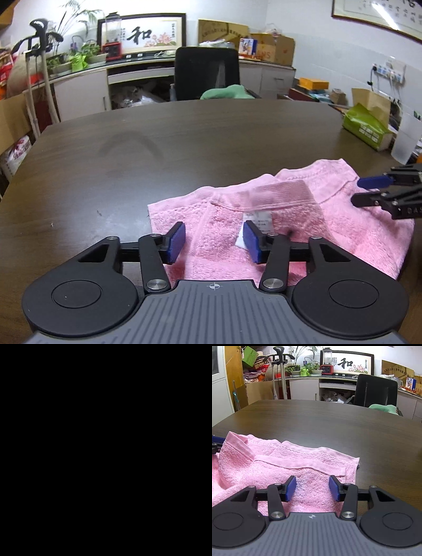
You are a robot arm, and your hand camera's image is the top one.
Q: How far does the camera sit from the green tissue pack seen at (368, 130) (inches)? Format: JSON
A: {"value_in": 16.0}
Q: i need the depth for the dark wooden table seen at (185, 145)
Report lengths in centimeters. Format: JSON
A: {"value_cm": 31.0}
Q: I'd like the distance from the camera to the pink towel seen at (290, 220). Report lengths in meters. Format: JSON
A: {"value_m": 0.142}
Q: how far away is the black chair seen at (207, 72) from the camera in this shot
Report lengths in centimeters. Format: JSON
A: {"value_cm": 122.7}
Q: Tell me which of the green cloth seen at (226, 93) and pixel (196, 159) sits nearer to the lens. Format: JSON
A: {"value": "pixel (196, 159)"}
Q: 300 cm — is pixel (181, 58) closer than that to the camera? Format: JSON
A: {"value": true}
